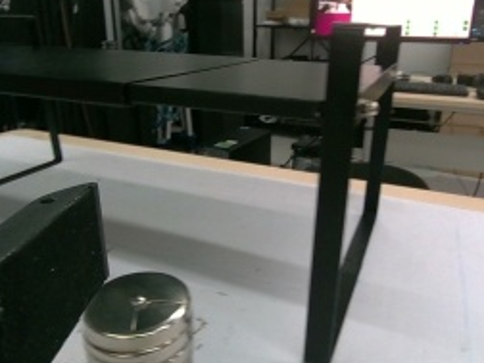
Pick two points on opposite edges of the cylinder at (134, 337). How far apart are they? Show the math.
Actual size ≈ 3.9 cm
Opposite edges: (83, 337), (193, 337)
Size in pixels = 193 − 83 = 110 px
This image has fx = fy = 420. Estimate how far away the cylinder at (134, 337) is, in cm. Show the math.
Depth = focal length × actual size / size in pixels = 420 × 3.9 / 110 = 14.9 cm
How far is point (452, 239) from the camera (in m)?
0.371
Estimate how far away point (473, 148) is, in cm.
165.5
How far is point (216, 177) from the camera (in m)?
0.499
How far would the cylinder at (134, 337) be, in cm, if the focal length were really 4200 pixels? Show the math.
Depth = focal length × actual size / size in pixels = 4200 × 3.9 / 110 = 148.9 cm
